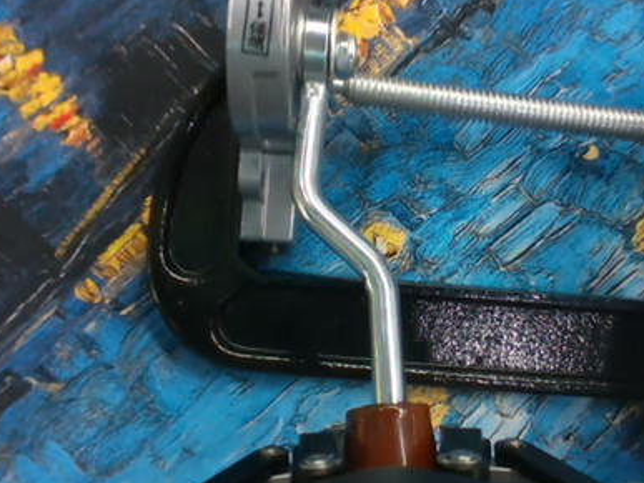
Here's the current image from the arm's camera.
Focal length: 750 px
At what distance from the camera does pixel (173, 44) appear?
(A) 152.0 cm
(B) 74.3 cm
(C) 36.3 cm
(C) 36.3 cm
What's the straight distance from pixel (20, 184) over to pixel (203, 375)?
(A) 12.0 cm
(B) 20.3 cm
(A) 12.0 cm
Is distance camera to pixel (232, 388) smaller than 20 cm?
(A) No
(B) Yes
(A) No
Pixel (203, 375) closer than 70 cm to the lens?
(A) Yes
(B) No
(A) Yes
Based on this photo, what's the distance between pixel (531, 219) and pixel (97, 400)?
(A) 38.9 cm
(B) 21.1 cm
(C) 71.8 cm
(B) 21.1 cm
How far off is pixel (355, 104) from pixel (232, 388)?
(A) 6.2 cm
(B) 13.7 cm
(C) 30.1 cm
(B) 13.7 cm
